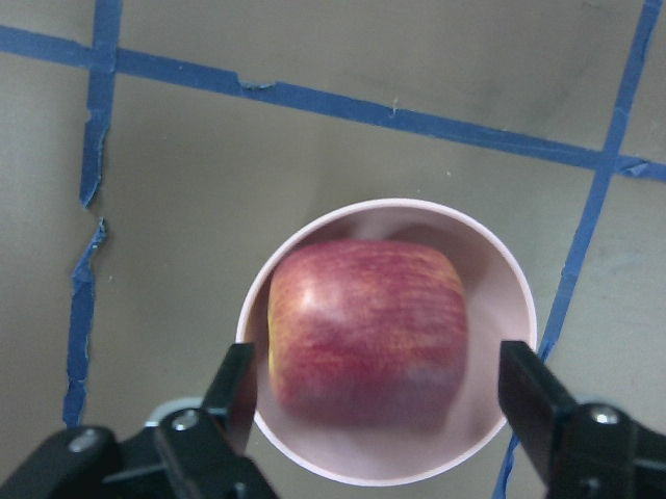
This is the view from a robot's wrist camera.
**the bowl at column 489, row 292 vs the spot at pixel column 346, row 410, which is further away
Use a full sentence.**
In terms of distance to the camera, between the bowl at column 489, row 292 and the spot at pixel column 346, row 410 the larger belongs to the bowl at column 489, row 292.

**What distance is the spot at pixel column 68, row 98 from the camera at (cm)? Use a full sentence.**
Measured from the camera, the spot at pixel column 68, row 98 is 20.0 cm away.

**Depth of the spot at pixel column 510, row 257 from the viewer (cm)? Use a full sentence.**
The spot at pixel column 510, row 257 lies at roughly 20.2 cm from the camera.

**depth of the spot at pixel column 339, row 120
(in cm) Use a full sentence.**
Measured from the camera, the spot at pixel column 339, row 120 is 22.1 cm away.

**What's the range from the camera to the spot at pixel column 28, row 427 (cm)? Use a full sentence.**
The estimated depth of the spot at pixel column 28, row 427 from the camera is 23.4 cm.

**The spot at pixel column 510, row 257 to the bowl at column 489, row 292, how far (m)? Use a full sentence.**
A straight line from the spot at pixel column 510, row 257 to the bowl at column 489, row 292 would be 0.021 m long.

